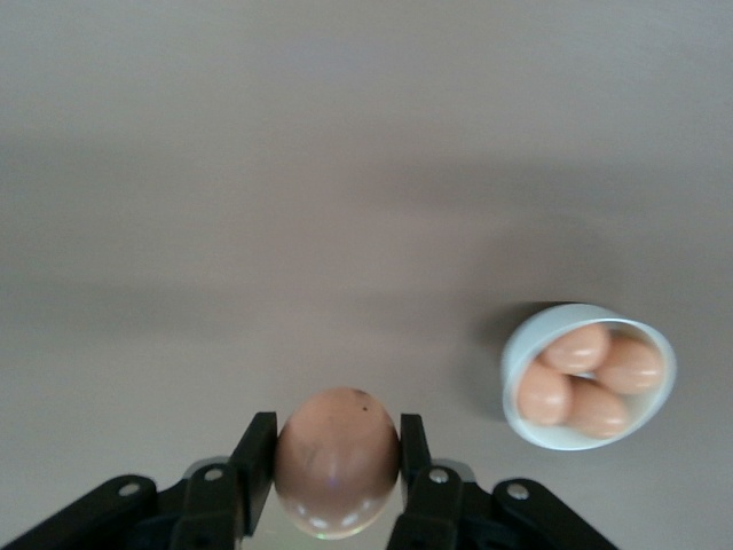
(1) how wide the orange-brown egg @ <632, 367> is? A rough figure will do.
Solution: The orange-brown egg @ <632, 367> is approximately 4 centimetres in width.
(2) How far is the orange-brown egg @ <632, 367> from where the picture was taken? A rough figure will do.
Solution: The scene depth at the orange-brown egg @ <632, 367> is 31 centimetres.
